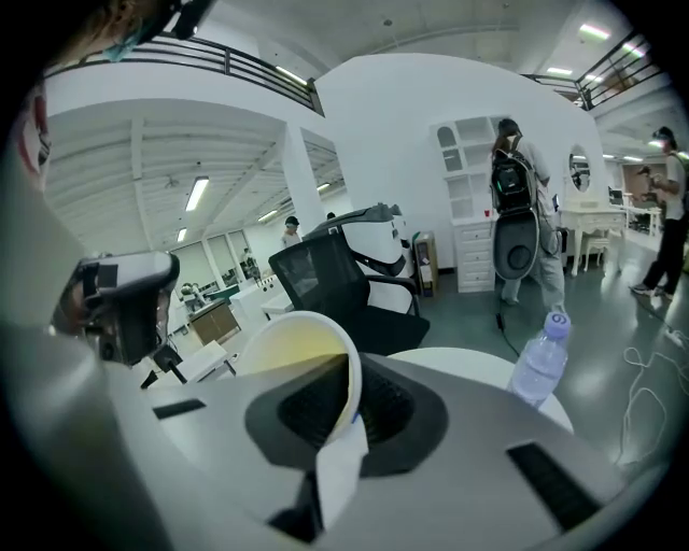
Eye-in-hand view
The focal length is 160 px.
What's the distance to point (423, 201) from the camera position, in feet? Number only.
6
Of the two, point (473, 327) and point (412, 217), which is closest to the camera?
point (473, 327)
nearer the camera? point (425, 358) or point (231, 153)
point (425, 358)
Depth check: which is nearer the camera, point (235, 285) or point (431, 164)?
point (431, 164)
